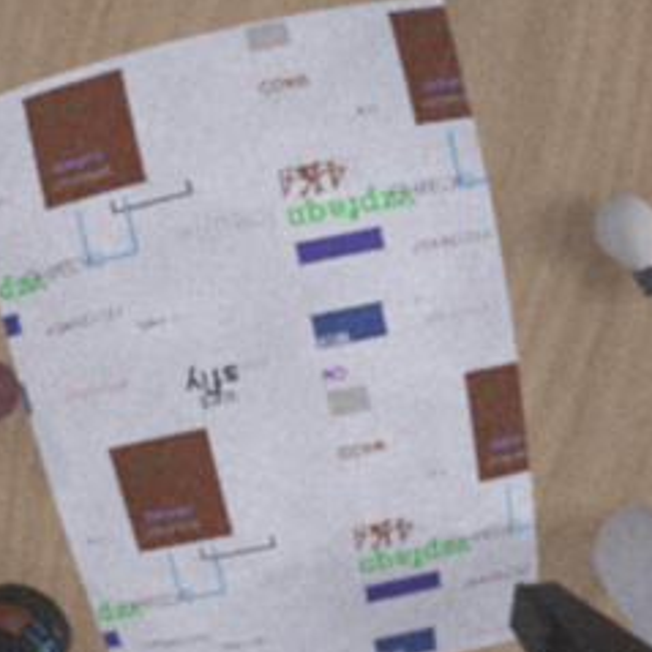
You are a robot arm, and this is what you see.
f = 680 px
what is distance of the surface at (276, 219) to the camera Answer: 26.9 centimetres
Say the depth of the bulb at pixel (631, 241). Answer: 25.5 centimetres
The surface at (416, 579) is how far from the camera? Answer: 29.2 centimetres
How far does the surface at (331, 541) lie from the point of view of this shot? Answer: 28.6 centimetres
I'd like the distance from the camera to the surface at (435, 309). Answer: 27.8 centimetres
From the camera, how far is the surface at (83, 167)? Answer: 26.1 centimetres
